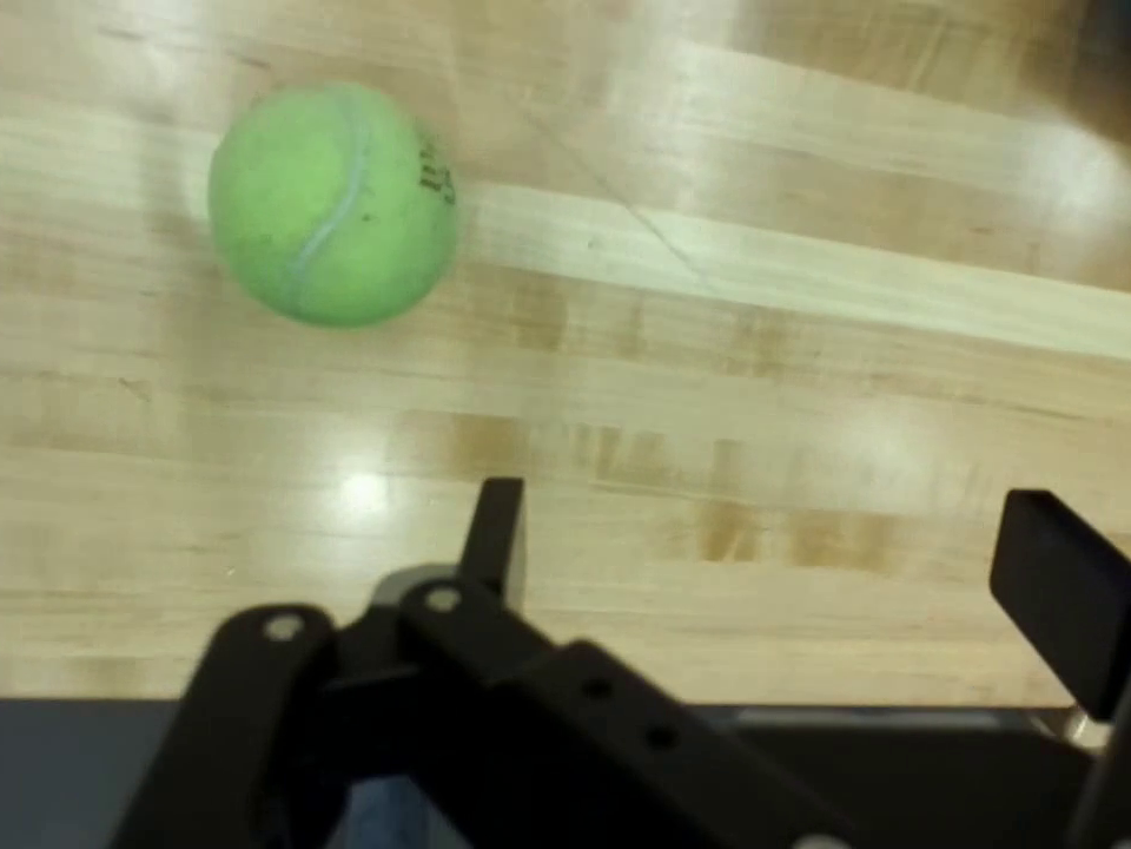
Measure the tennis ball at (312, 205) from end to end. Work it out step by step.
Real size ≈ 6.0 cm
Edge pixels: (209, 205), (455, 205)
Size in the image = 455 - 209 = 246 px
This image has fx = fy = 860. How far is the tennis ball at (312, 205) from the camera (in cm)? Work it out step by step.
Distance = focal length · real size / size in the image = 860 · 6.0 / 246 = 21.0 cm
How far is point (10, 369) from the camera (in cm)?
26.2
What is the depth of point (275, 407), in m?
0.285
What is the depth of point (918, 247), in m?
0.314
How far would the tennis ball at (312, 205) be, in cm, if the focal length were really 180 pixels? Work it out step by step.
Distance = focal length · real size / size in the image = 180 · 6.0 / 246 = 4.4 cm
